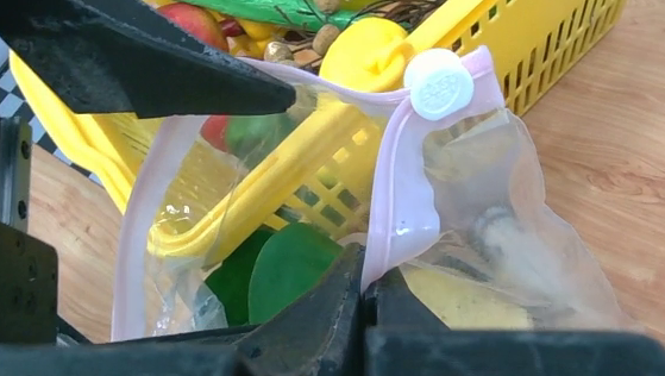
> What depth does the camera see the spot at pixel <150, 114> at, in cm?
18.6
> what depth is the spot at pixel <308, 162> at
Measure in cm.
25.6
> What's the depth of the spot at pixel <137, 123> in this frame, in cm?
40.1
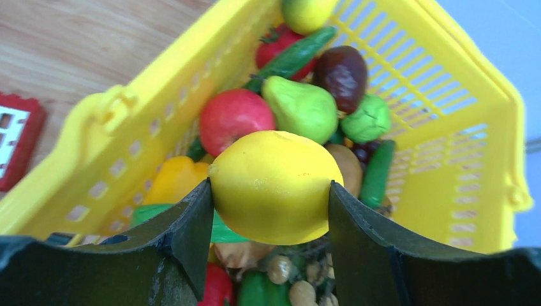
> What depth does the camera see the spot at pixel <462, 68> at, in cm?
31.7
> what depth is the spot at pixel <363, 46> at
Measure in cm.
35.2
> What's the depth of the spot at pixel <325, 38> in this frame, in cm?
28.9
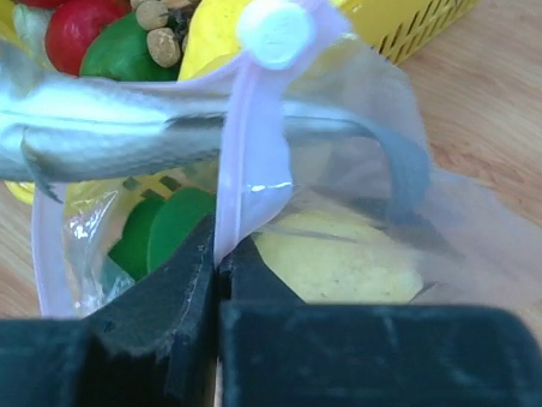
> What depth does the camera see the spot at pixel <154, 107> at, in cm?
13.1
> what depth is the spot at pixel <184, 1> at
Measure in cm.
36.0
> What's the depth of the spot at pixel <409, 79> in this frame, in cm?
50.1
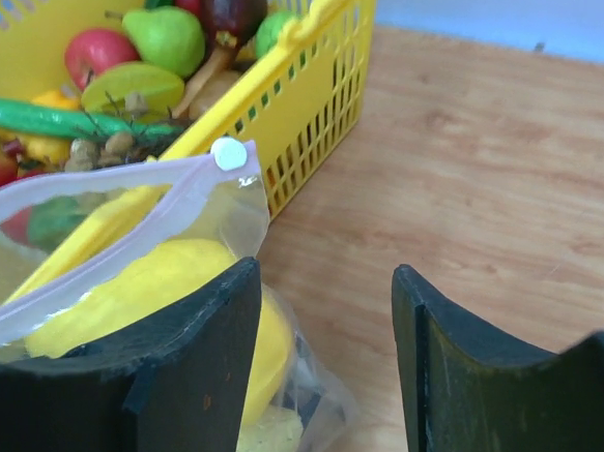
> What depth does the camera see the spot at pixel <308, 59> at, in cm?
36.3
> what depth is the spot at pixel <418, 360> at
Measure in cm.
9.1
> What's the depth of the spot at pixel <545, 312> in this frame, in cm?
43.6
